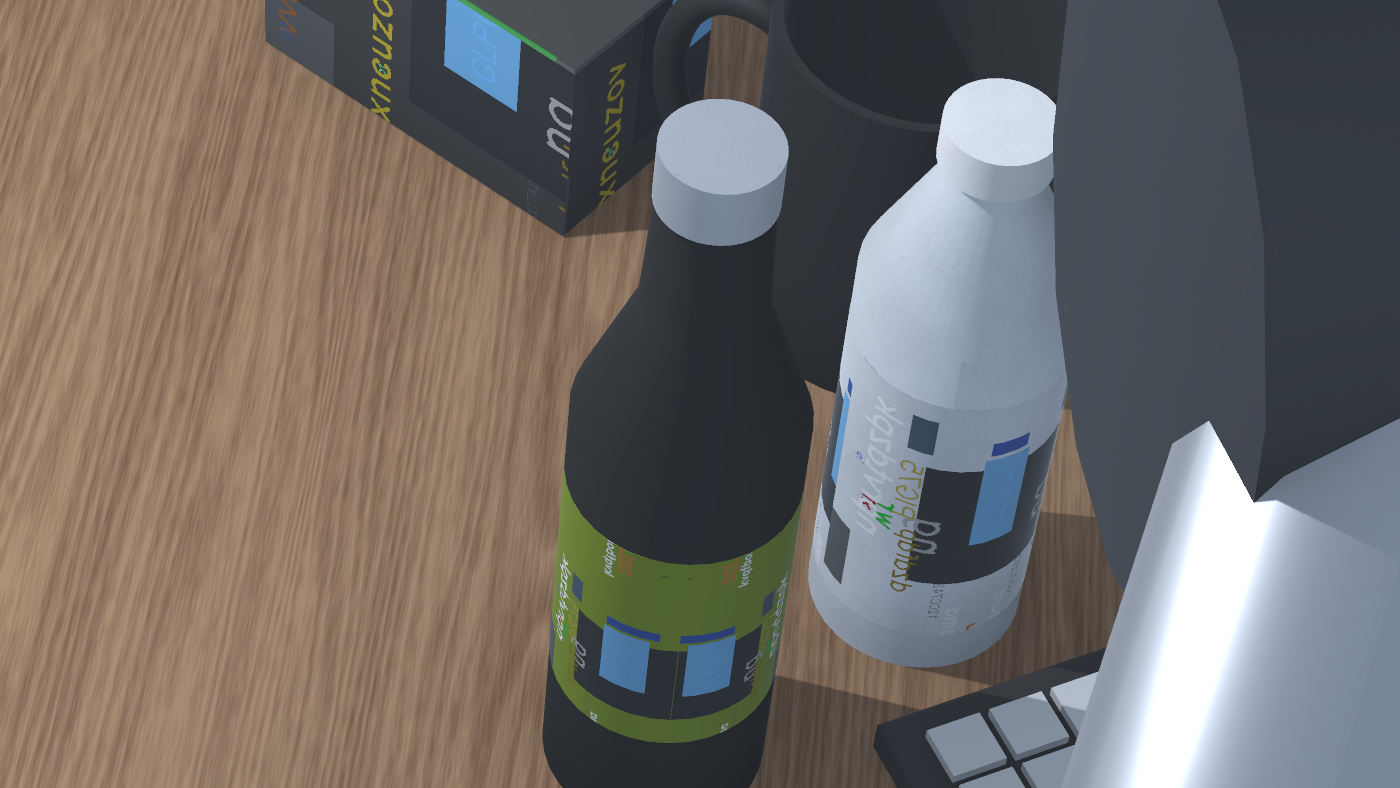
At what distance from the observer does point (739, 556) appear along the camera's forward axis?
0.975 m

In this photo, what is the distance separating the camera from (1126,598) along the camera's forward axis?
0.509m

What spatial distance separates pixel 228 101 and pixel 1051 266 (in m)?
0.325

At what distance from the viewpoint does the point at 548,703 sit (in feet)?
3.463

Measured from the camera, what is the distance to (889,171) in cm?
108.9

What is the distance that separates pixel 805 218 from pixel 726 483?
18.2cm

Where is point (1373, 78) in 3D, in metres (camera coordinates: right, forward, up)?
(0.082, 0.483, 0.038)

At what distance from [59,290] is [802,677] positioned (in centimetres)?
25.1

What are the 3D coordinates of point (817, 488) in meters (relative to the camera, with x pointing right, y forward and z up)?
(0.034, 1.139, -0.027)

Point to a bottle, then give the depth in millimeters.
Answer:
[682, 483], 952 millimeters

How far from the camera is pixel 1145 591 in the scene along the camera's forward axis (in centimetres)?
49.9

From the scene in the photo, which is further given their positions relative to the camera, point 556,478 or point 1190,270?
point 556,478

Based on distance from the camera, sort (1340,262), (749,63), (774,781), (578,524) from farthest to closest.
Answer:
(749,63) → (774,781) → (578,524) → (1340,262)

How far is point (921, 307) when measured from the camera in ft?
3.284

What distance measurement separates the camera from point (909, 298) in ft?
3.289

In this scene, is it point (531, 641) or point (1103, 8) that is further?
point (531, 641)

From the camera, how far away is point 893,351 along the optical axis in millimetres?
1012

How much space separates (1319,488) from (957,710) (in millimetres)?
598
